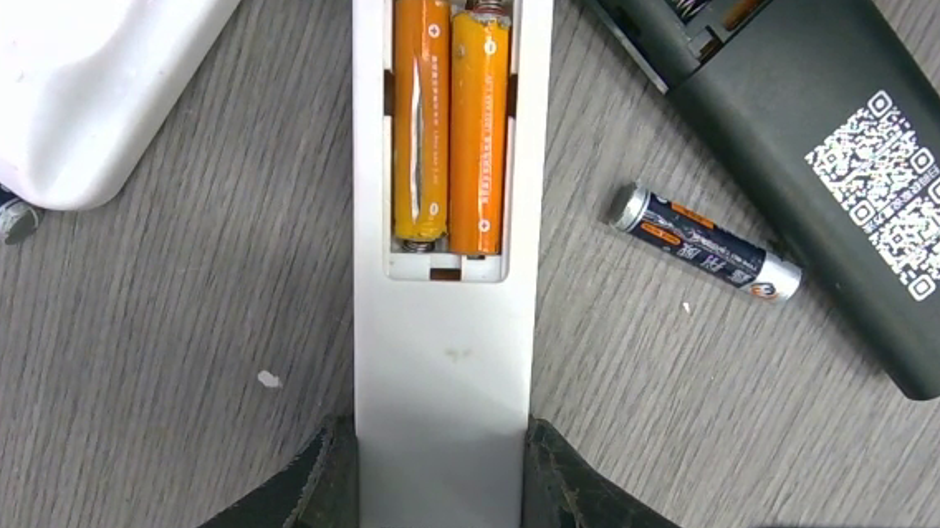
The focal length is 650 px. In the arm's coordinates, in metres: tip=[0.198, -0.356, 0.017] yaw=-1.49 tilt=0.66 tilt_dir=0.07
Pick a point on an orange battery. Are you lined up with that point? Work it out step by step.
Orange battery: pixel (424, 15)
Spot straight below the gripper: (442, 430)
Offset right in the picture ~ -0.003 m
Offset up in the picture ~ 0.083 m
Picture right, in the arm's axes = (cos(yaw), sin(yaw)) = (cos(-1.49), sin(-1.49)) = (0.081, -0.997)
Picture up, in the arm's axes = (-sin(yaw), cos(yaw)) = (0.997, 0.081)
Move = offset right * picture right + offset up * picture up = -0.003 * (0.081, -0.997) + 0.083 * (0.997, 0.081) = (0.083, 0.010) m
Target = tip + move = (0.198, -0.356) + (0.083, 0.010) = (0.281, -0.346) m
Length of the move = sqrt(0.083**2 + 0.010**2) = 0.084 m
Lined up (within 0.02 m)? 0.084 >= 0.02, so no
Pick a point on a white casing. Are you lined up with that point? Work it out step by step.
White casing: pixel (442, 346)
Spot straight below the gripper: (442, 430)
Offset right in the picture ~ 0.000 m
Offset up in the picture ~ 0.024 m
Picture right, in the arm's axes = (cos(yaw), sin(yaw)) = (cos(-1.49), sin(-1.49)) = (0.081, -0.997)
Picture up, in the arm's axes = (-sin(yaw), cos(yaw)) = (0.997, 0.081)
Move = offset right * picture right + offset up * picture up = 0.000 * (0.081, -0.997) + 0.024 * (0.997, 0.081) = (0.024, 0.002) m
Target = tip + move = (0.198, -0.356) + (0.024, 0.002) = (0.222, -0.354) m
Length of the move = sqrt(0.024**2 + 0.002**2) = 0.024 m
Lined up (within 0.02 m)? 0.024 >= 0.02, so no
